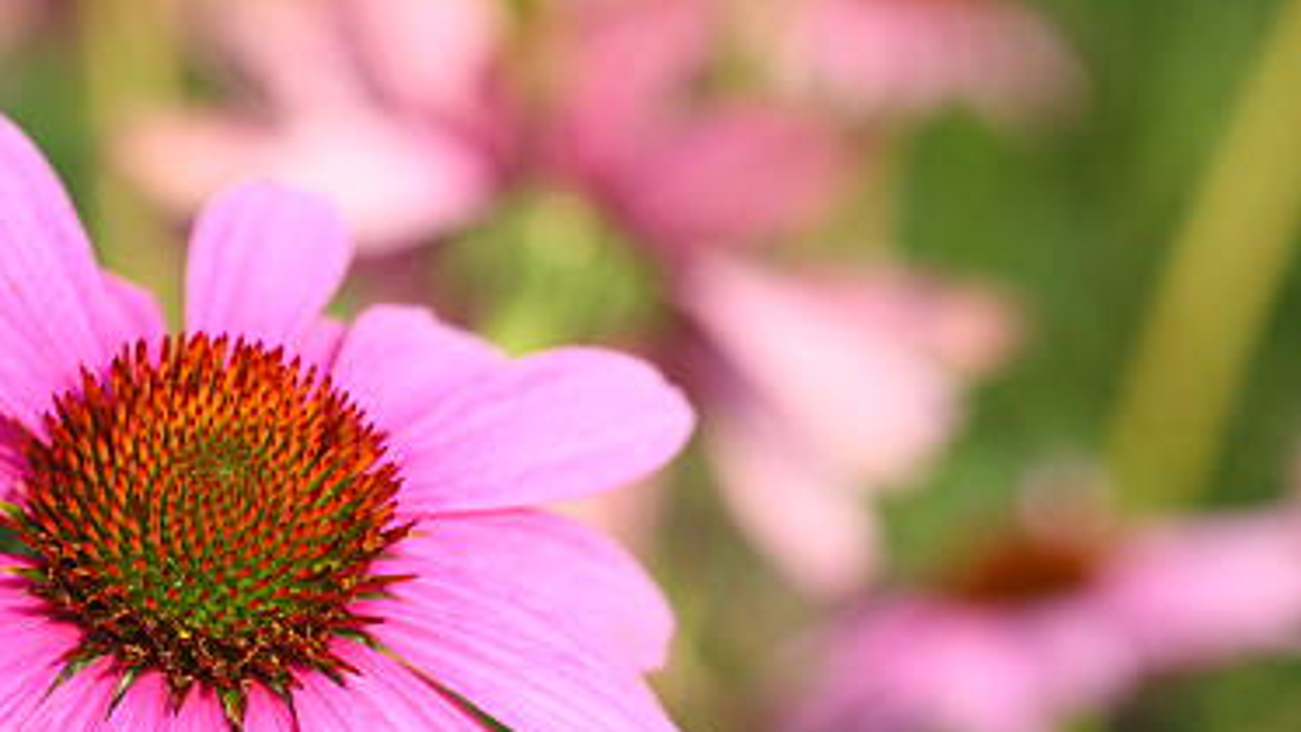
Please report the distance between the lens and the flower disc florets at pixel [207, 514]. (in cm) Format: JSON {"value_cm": 34.8}
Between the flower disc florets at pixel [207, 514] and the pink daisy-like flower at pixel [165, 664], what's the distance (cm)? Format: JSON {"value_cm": 1.6}
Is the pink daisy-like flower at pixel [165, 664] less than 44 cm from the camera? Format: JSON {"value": true}
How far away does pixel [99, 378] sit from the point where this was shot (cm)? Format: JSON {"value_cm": 35.4}
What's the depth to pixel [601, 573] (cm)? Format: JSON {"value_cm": 35.9}
